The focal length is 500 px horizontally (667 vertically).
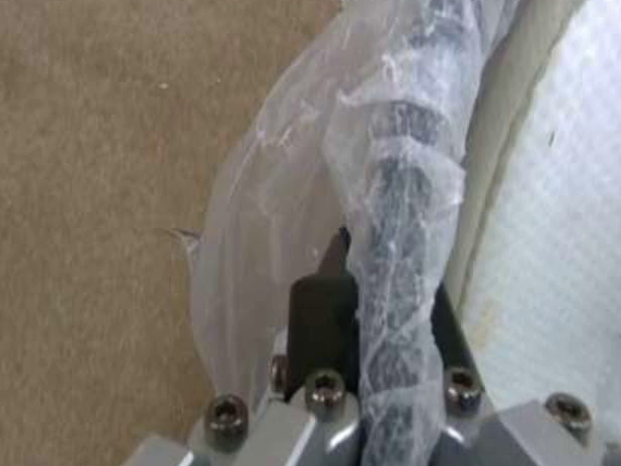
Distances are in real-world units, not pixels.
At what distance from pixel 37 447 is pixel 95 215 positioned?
137mm

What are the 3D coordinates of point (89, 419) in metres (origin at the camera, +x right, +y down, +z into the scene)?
(-0.164, 0.104, 0.364)

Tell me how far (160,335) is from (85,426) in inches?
2.85

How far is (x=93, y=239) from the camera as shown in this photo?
0.40 meters

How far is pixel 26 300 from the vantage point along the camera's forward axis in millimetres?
375

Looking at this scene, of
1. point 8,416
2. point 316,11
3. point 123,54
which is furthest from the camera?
point 316,11

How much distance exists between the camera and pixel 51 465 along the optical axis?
351mm

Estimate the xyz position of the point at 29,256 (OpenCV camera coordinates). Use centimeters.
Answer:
(-21.7, 1.4, 38.4)

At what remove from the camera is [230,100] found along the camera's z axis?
1.484 ft

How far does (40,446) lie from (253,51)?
30.7cm

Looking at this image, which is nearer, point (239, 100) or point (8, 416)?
point (8, 416)

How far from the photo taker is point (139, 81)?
438 millimetres

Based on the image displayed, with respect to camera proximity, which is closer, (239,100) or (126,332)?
(126,332)

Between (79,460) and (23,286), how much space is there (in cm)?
10.9

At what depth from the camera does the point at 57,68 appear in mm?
427

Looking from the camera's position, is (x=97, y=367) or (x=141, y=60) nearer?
(x=97, y=367)

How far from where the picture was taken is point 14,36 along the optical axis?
1.404 ft

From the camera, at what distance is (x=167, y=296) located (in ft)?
1.30

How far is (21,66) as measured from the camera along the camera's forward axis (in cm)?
42.2

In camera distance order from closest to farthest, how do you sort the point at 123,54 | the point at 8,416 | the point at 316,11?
1. the point at 8,416
2. the point at 123,54
3. the point at 316,11

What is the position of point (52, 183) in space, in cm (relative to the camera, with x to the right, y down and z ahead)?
(-20.7, -2.9, 40.1)

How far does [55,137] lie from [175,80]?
10.5 cm

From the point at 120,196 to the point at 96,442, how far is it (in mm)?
146
